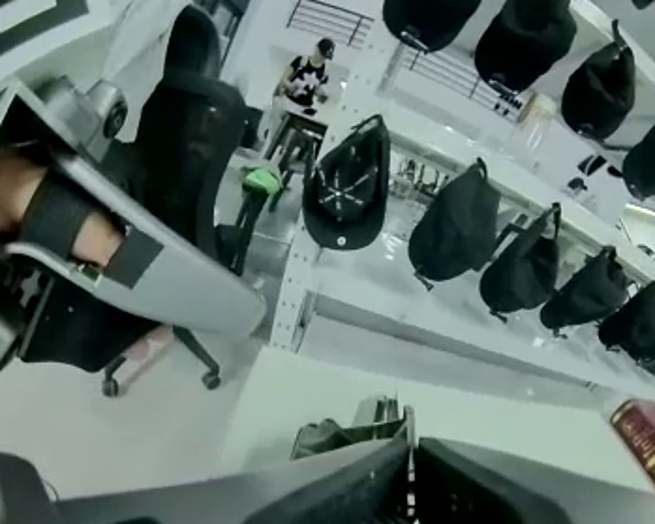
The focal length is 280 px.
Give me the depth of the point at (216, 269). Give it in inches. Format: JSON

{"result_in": 4.5}

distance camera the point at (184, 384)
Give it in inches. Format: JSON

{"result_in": 43.9}

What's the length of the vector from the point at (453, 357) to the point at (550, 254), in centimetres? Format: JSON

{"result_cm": 100.7}

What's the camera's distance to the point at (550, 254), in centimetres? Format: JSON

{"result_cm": 46.9}

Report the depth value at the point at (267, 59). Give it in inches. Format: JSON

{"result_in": 173.5}

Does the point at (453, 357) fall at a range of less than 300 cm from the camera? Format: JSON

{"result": true}

